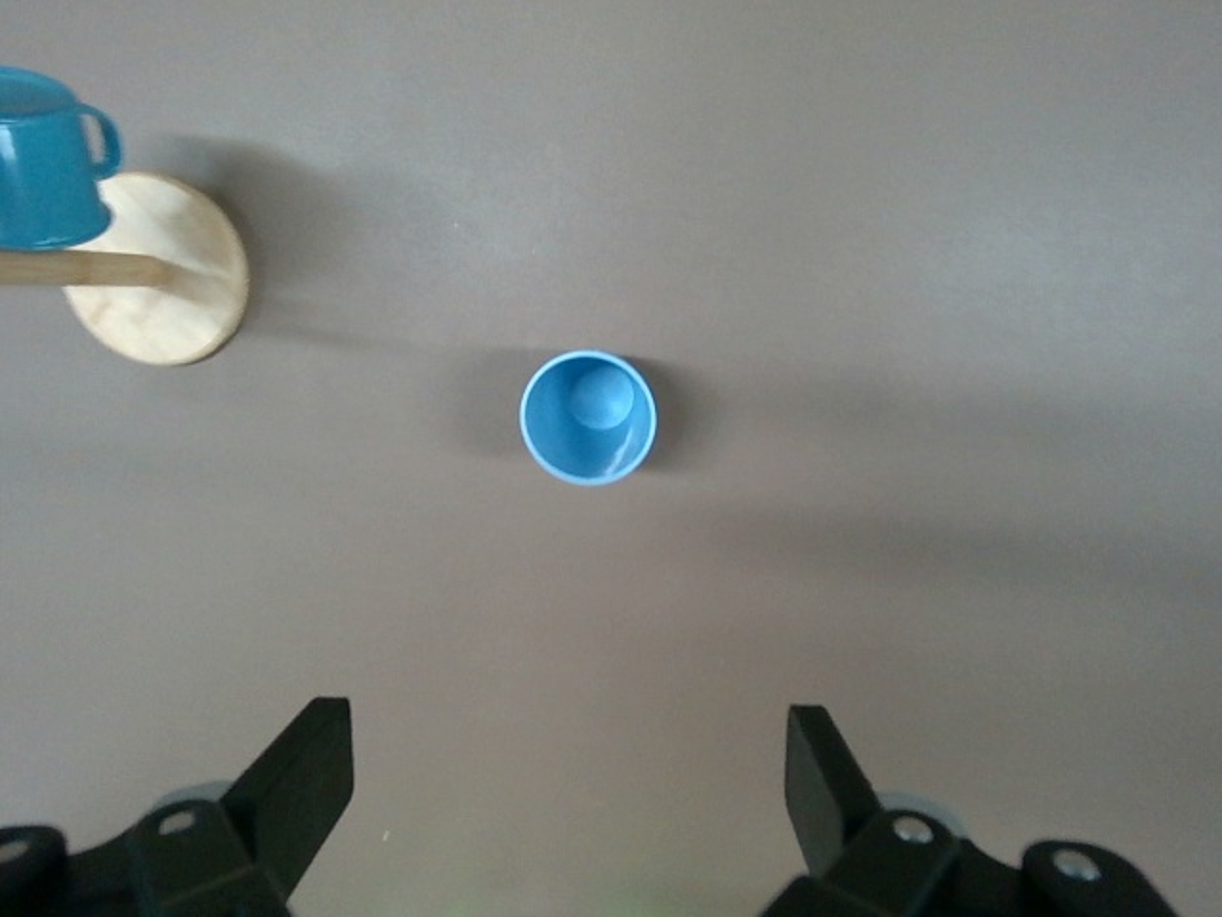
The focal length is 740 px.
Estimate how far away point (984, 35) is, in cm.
46.4
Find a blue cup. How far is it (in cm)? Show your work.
Location: (52, 209)
Edge pixels: (61, 83), (61, 247)
Span in the image = 247 - 83 = 164 px
Physical span ≈ 8.2 cm
Depth = focal length * physical span / span in the image = 740 * 8.2 / 164 = 37.0 cm
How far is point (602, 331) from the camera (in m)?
0.52
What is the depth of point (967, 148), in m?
0.48
